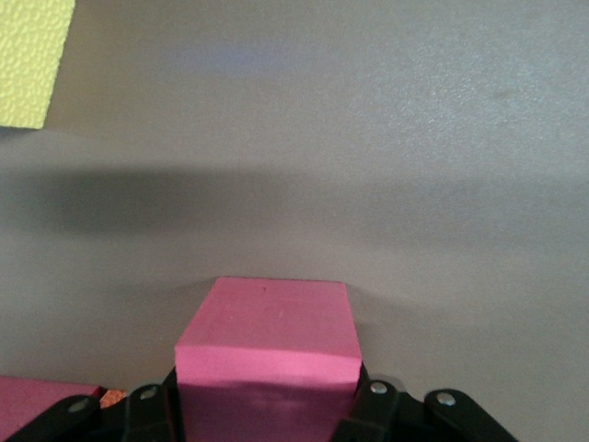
The pink block at (267, 341) to the point at (104, 417), how far? Give it in cm. Tell me briefly. That's roughly 5.4 cm.
Depth of the pink block at (267, 341) from the viewer? Give it in cm. Tell me briefly. It's 11.2 cm away.
Which object lies further away from the lens, the point at (415, 424) or the point at (312, 100)? Tell me briefly. The more distant is the point at (312, 100).
checking depth order, the point at (104, 417) or the point at (438, 211) nearer the camera? Tell me briefly. I'd say the point at (104, 417).
how far away is the point at (415, 424) from the point at (558, 193)
Give it in cm. Tell me briefly. Approximately 11.9 cm.
What depth would a depth sensor at the camera report for the point at (558, 193)? Give it in cm. Tell me briefly. Maybe 15.5 cm.
How far back from the lens is the point at (157, 119)? Give it in cm. Tell me briefly. About 15.7 cm.
